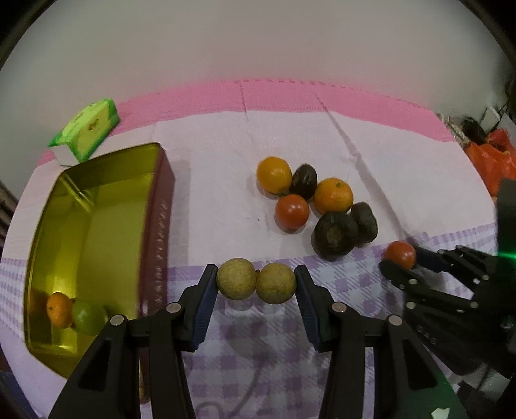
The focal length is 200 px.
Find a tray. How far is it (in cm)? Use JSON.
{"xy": [99, 248], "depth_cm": 16.8}
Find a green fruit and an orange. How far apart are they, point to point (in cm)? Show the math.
Green fruit: pixel (276, 279), depth ≈ 10.4 cm
Orange: pixel (334, 194), depth ≈ 17.5 cm
Difference across the image ≈ 8.3 cm
Depth difference = 17.5 - 10.4 = 7.1 cm
Distance = √(difference across the image² + depth difference²) = √(8.3² + 7.1²) = 10.9 cm
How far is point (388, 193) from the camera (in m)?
0.212
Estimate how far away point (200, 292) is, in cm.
8.8
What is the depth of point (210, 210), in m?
0.197
